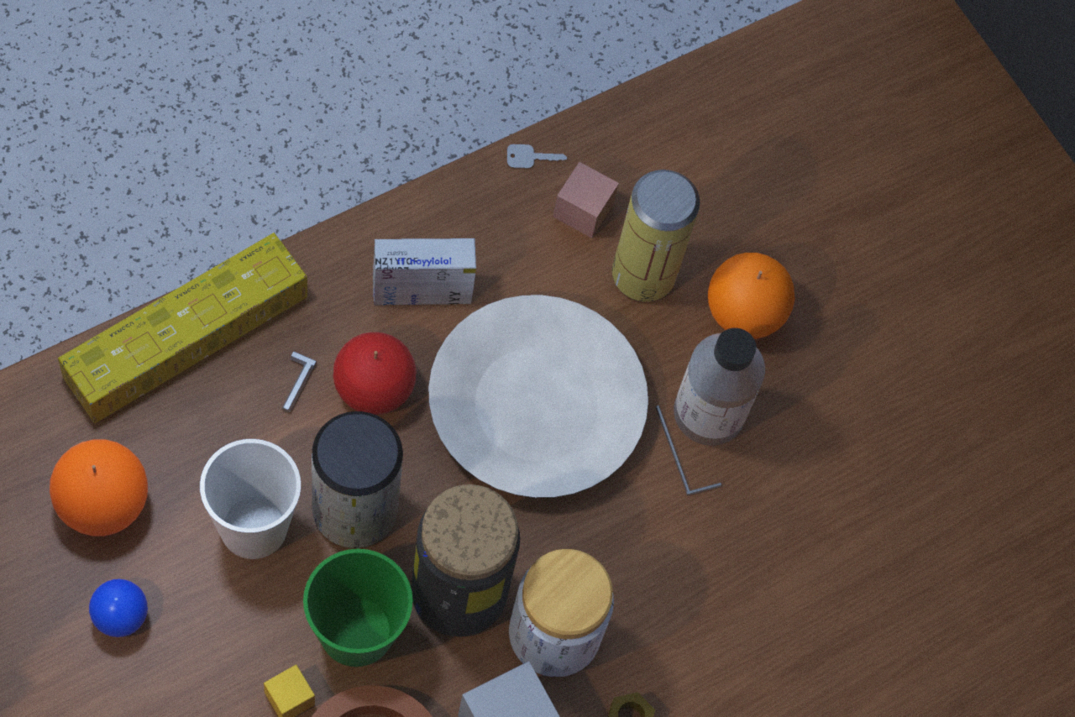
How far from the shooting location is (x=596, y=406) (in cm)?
179.0

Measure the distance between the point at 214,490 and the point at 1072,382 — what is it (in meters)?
0.702

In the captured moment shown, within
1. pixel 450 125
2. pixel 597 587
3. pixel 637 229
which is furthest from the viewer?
pixel 450 125

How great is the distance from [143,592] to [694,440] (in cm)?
44.7

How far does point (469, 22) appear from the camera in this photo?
2.707 m

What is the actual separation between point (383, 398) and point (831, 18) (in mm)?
550

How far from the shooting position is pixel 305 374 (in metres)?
1.776

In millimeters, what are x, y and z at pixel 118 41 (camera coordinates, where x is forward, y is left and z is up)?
(2653, 493, 373)

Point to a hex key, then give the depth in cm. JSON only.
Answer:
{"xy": [677, 460], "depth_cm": 177.9}

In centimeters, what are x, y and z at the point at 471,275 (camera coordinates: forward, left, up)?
(177.4, 5.2, 6.5)

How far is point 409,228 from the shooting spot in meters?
1.845

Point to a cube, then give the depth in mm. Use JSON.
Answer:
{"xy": [289, 693], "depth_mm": 1649}

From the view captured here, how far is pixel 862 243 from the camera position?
1.877m

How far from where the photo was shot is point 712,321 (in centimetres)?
183.5

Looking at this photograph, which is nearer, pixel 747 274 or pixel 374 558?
pixel 374 558

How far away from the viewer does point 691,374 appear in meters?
1.717

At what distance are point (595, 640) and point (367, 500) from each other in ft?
0.638

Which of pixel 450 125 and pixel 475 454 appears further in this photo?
pixel 450 125

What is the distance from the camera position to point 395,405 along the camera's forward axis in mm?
1744
